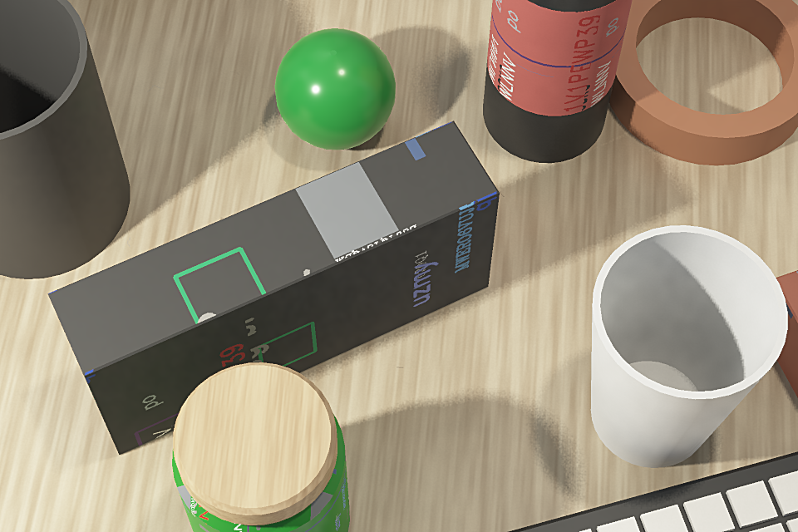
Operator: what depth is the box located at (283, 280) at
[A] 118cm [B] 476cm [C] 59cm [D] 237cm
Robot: C
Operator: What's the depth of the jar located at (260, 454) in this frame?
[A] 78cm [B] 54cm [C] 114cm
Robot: B
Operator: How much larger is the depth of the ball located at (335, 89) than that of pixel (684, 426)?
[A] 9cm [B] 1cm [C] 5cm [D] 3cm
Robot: A
